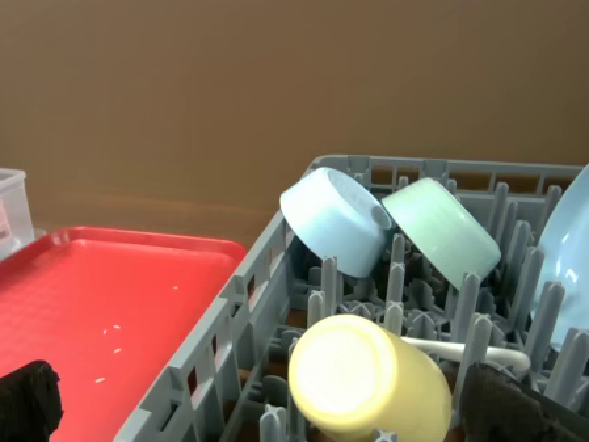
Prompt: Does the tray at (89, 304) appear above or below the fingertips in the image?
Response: above

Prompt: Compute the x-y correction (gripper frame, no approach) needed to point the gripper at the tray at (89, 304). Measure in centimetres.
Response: left: 18.2cm; down: 19.1cm

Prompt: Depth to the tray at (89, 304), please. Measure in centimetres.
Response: roughly 45.1cm

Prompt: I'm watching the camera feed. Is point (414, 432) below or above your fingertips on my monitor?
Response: below

